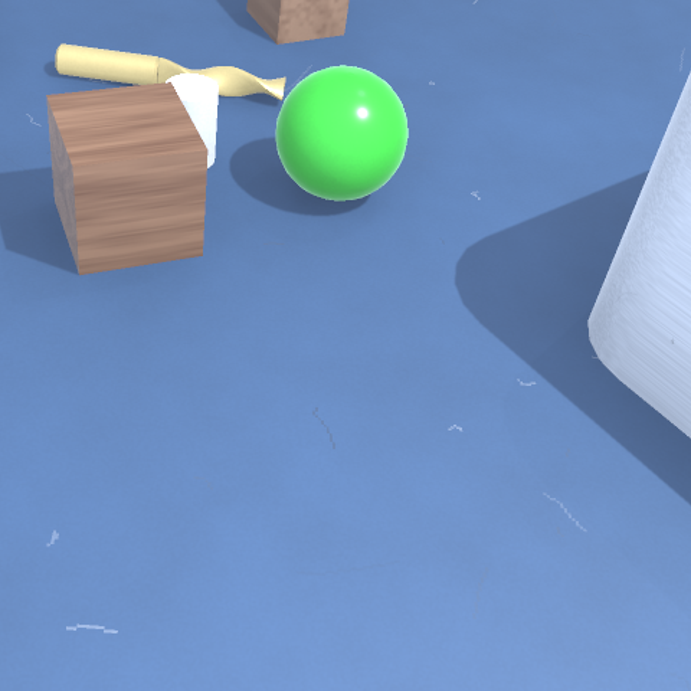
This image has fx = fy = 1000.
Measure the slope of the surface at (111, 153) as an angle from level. 0°.
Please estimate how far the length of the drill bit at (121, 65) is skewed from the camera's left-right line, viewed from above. 4°.
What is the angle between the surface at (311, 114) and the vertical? 39°.
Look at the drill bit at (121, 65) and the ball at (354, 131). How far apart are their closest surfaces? 2.8 cm.
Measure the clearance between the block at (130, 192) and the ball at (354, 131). 2.7 cm.
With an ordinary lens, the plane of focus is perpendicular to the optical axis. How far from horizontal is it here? 47°.
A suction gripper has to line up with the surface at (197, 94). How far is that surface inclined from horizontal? 2°.
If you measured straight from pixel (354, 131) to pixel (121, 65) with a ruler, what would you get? 9.4 cm.
